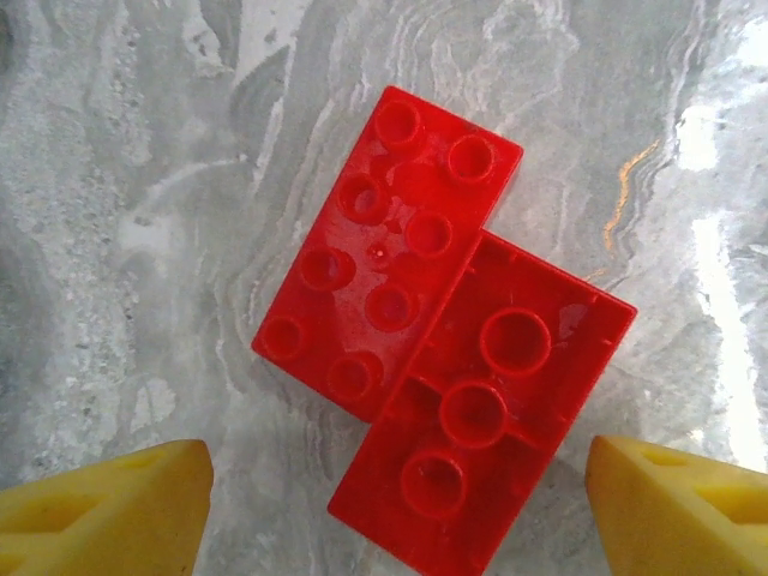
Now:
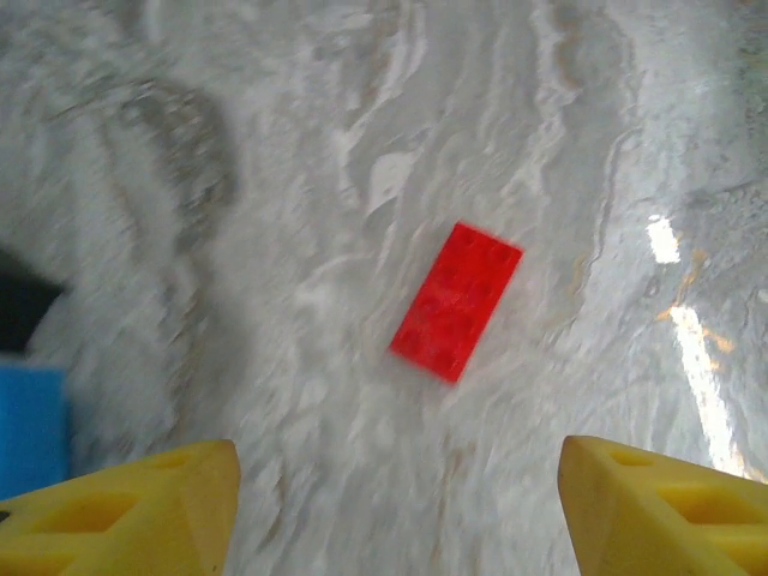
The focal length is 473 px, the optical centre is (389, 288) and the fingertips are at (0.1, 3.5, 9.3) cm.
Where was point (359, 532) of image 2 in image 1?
out of view
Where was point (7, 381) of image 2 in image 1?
out of view
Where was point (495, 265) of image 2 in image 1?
[462, 178]
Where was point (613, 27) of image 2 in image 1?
out of view
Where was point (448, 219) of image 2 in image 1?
[379, 87]
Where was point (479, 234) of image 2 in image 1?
[430, 114]
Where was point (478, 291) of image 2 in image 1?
[428, 230]
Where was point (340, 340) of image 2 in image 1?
[193, 314]
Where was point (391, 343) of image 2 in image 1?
[259, 333]
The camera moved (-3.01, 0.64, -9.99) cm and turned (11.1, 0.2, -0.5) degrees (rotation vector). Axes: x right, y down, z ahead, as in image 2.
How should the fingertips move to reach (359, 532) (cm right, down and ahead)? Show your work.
Match in image 1: out of view, so can't triangulate
Depth ~ 20.2 cm
Right of the camera = (x - centre x) * depth / focal length = (359 - 389) * 20.2 / 473 = -1.3 cm
Down from the camera = (y - centre y) * depth / focal length = (532 - 288) * 20.2 / 473 = 10.4 cm
Offset = (right, down, depth) - fingertips = (-1.3, 10.4, 20.2) - (0.1, 3.5, 9.3) = (-1.4, 6.9, 10.9) cm
Is that point where the fingertips would close? no
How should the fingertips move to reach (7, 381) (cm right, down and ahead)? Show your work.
Match in image 1: out of view, so can't triangulate
Depth ~ 19.4 cm
Right of the camera ~ -15.9 cm
Down from the camera ~ 3.8 cm
Offset = (right, down, depth) - fingertips = (-15.9, 3.8, 19.4) - (0.1, 3.5, 9.3) = (-16.0, 0.3, 10.1) cm
Is that point where the fingertips would close? no
